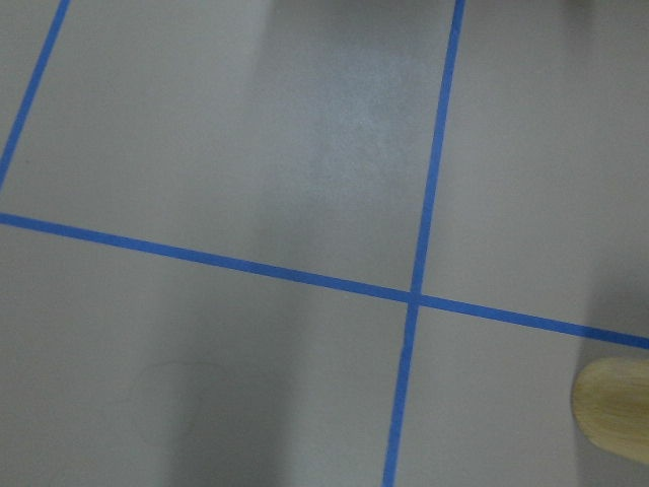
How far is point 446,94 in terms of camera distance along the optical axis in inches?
18.52

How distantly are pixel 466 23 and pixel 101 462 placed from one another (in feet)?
1.765

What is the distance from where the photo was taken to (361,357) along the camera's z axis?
412mm

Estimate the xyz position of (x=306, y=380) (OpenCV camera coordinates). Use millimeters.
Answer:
(-16, 121, 407)

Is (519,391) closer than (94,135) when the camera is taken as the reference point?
Yes

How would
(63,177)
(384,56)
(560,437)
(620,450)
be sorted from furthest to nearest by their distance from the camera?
(384,56) → (63,177) → (560,437) → (620,450)

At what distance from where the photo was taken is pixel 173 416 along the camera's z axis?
398 millimetres

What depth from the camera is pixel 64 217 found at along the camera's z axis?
17.04 inches

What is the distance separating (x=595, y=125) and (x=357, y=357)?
0.330m

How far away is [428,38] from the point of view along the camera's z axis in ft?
1.587

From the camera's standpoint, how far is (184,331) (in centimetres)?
41.3

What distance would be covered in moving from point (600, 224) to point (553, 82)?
15.2 centimetres

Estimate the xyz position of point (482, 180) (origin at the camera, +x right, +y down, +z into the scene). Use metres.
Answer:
(0.151, -0.060, 0.452)

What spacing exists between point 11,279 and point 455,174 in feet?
1.378

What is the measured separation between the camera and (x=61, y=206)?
0.435m

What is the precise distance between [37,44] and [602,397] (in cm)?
62.0

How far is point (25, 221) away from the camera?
0.430 meters

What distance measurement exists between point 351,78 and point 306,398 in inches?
12.17

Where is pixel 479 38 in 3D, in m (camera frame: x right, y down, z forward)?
(0.159, -0.211, 0.486)

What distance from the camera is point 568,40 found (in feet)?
1.600

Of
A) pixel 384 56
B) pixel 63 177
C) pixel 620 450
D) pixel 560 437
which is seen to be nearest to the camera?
pixel 620 450

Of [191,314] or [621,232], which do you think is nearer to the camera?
[191,314]
